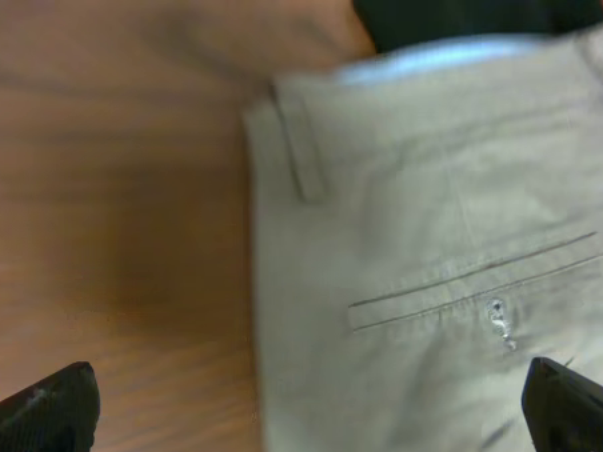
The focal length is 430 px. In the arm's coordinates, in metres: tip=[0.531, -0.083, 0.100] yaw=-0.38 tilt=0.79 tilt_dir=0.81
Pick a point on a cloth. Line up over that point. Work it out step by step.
Cloth: at (404, 24)
Spot straight below the gripper: (225, 381)
Offset right in the picture ≈ 0.085 m
Offset up in the picture ≈ 0.193 m
Picture right, in the arm's axes = (cos(yaw), sin(yaw)) = (cos(-0.38), sin(-0.38)) = (0.929, -0.371)
Picture up, in the arm's axes = (-sin(yaw), cos(yaw)) = (0.371, 0.929)
Move = offset right × picture right + offset up × picture up = 0.085 × (0.929, -0.371) + 0.193 × (0.371, 0.929) = (0.151, 0.148) m
Target = tip + move = (0.531, -0.083) + (0.151, 0.148) = (0.682, 0.065) m
Distance to move = √(0.151² + 0.148²) = 0.211 m
Lined up before the move (within 0.02 m)? 0.211 ≥ 0.02, so no
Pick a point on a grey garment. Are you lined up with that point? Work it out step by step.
Grey garment: at (492, 228)
Spot straight below the gripper: (225, 381)
Offset right in the picture ≈ 0.116 m
Offset up in the picture ≈ 0.070 m
Picture right, in the arm's axes = (cos(yaw), sin(yaw)) = (cos(-0.38), sin(-0.38)) = (0.929, -0.371)
Picture up, in the arm's axes = (-sin(yaw), cos(yaw)) = (0.371, 0.929)
Move = offset right × picture right + offset up × picture up = 0.116 × (0.929, -0.371) + 0.070 × (0.371, 0.929) = (0.134, 0.022) m
Target = tip + move = (0.531, -0.083) + (0.134, 0.022) = (0.665, -0.061) m
Distance to move = √(0.134² + 0.022²) = 0.136 m
Lined up (within 0.02 m)? 0.136 ≥ 0.02, so no
